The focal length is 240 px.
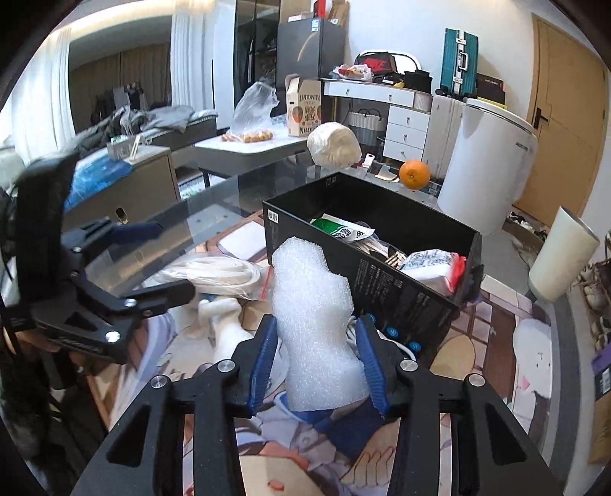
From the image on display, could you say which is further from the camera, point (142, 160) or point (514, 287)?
point (142, 160)

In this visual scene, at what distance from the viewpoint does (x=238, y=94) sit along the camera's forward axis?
2235 millimetres

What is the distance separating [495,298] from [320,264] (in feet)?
0.781

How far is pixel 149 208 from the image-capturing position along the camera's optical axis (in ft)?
1.851

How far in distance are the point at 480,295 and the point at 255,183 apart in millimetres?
414

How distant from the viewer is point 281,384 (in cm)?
15.4

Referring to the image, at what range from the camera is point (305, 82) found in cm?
92.6

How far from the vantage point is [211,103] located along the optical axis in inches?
99.05

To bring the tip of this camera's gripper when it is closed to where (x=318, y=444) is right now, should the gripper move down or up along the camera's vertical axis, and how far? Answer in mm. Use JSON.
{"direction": "down", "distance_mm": 83}

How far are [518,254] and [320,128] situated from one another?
48.8cm

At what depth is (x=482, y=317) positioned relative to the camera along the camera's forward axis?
0.203m

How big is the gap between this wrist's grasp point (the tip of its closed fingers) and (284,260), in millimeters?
44

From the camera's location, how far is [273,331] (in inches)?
4.17

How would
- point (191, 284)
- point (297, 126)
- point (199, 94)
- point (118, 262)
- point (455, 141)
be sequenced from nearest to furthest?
1. point (191, 284)
2. point (118, 262)
3. point (297, 126)
4. point (455, 141)
5. point (199, 94)

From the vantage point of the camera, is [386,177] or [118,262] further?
[386,177]

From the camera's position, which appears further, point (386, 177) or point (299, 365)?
point (386, 177)

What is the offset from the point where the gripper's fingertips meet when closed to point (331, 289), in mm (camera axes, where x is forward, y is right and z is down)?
(-16, 6, -25)

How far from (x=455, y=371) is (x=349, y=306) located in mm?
135

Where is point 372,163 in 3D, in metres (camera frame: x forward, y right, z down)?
(0.536, 0.137, -0.250)

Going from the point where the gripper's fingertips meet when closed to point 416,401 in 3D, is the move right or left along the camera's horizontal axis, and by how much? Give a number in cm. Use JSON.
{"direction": "right", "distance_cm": 2.8}

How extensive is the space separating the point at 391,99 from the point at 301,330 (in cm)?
202.5

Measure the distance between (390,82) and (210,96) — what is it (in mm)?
2509

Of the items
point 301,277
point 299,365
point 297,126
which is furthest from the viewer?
point 297,126

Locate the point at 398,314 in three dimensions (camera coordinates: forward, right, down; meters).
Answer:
(0.157, 0.058, 0.036)

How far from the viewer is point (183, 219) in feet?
1.048

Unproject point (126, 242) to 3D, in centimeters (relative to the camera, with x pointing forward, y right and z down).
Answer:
(16.9, -18.3, -2.1)

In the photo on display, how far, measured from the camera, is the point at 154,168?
52.2cm
